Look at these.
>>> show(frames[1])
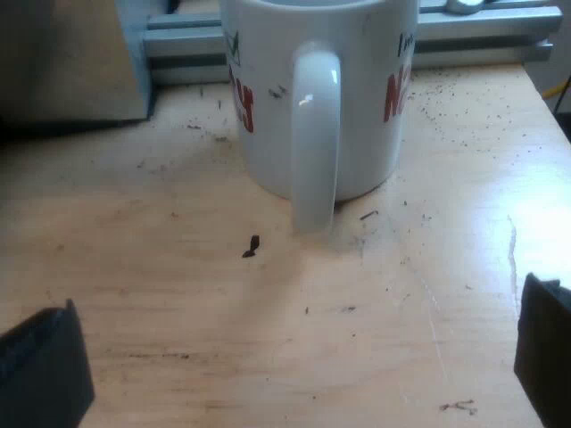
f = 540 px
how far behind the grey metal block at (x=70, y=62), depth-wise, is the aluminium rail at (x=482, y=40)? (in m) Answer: Looks like 0.05 m.
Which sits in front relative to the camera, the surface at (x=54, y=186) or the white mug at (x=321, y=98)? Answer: the white mug at (x=321, y=98)
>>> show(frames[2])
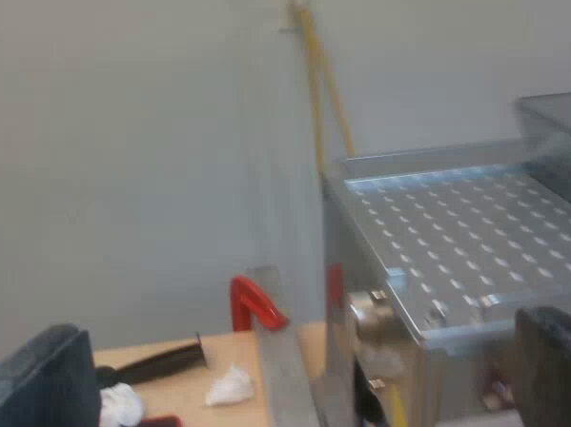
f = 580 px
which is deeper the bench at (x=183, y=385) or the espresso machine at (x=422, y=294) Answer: That's the bench.
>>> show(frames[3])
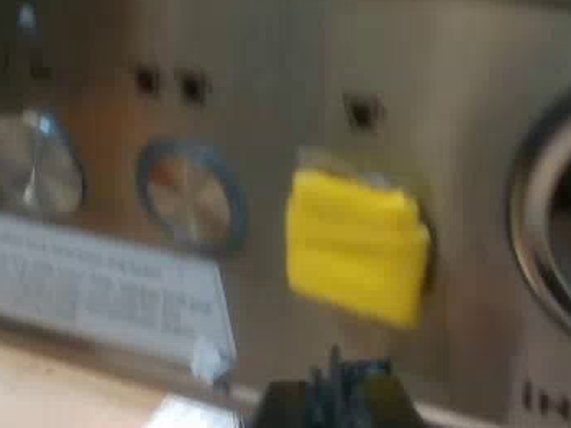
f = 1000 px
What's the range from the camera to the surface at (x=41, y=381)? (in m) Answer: That's 0.54 m.
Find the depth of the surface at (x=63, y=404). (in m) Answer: Somewhere near 0.52 m.
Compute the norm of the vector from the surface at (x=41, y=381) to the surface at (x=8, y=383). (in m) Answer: Best guess: 0.02 m.
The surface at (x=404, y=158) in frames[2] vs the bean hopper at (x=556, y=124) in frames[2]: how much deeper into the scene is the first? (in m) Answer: Roughly 0.08 m.
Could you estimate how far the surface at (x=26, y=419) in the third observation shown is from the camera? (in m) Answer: 0.52 m or so.
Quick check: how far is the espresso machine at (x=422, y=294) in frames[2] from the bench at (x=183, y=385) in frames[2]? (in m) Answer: Around 0.48 m.
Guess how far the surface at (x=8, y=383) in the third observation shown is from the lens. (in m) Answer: 0.54 m, roughly.
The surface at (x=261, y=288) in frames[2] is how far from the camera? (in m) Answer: 0.79 m from the camera.
